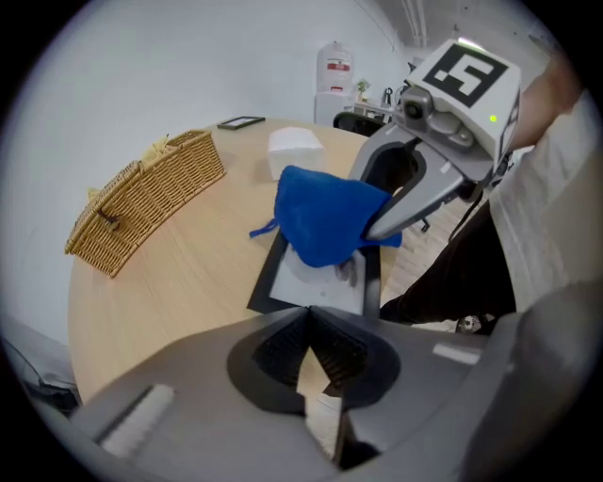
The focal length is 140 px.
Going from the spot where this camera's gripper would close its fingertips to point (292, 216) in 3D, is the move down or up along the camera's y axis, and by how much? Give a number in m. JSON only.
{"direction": "up", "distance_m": 0.074}

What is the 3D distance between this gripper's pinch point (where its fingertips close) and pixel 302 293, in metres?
0.016

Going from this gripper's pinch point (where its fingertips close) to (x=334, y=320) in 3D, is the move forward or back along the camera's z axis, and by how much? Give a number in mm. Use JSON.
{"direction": "back", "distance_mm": 29}

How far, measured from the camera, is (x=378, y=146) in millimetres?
117

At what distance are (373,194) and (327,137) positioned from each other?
35.7cm

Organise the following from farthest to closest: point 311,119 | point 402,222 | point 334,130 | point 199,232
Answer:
point 311,119 → point 334,130 → point 199,232 → point 402,222

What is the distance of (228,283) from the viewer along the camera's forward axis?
5.27 inches

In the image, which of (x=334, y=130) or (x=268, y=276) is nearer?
(x=268, y=276)

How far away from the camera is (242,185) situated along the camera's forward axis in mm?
224

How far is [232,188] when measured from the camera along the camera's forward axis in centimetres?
22.1

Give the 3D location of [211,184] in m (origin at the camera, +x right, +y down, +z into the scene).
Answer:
(-0.174, -0.107, 0.230)

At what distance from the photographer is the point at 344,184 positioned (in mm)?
101

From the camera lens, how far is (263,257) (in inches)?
5.93

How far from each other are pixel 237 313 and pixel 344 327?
9.9 centimetres

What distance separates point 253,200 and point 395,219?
18.3cm

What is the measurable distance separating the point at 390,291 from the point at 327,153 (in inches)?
41.13

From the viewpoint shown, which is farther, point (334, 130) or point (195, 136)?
point (334, 130)

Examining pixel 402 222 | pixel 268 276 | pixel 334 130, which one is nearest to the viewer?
pixel 402 222

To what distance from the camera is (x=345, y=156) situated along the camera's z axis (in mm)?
284

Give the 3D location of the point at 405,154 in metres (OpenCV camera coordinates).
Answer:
(0.096, -0.081, 0.106)

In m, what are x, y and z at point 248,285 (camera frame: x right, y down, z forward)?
(-0.056, 0.045, 0.133)

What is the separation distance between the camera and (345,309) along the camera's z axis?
0.370ft

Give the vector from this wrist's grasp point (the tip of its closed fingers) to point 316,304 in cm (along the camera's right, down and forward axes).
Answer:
(0.2, 0.2, 0.6)

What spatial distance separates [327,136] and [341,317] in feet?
1.480

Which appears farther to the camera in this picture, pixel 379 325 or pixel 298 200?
pixel 298 200

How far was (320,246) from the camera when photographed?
111 millimetres

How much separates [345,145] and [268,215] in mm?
301
